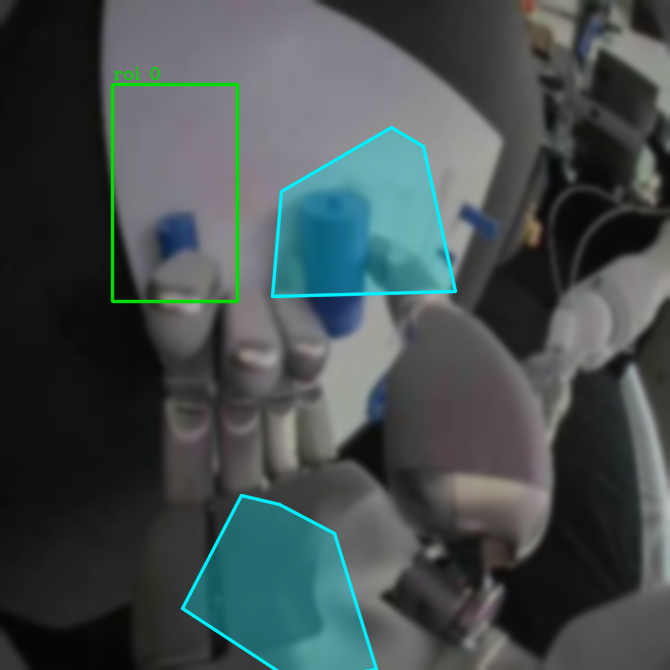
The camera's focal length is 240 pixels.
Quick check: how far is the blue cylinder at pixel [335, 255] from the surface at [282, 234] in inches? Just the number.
1.1
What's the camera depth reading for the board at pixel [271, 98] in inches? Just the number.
2.9
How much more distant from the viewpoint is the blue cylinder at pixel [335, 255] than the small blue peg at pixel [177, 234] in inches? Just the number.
1.6
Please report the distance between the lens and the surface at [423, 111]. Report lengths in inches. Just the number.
4.8
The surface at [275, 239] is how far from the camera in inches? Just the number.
4.3
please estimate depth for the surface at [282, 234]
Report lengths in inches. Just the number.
4.4
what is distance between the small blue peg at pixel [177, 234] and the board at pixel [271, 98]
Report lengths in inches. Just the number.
2.2
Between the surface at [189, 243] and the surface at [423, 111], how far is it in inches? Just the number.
5.9
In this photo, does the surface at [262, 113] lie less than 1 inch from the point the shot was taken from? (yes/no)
no
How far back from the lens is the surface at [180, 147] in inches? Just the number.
2.5
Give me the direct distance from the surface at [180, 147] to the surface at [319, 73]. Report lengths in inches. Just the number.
2.4
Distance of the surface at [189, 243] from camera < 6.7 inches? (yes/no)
yes
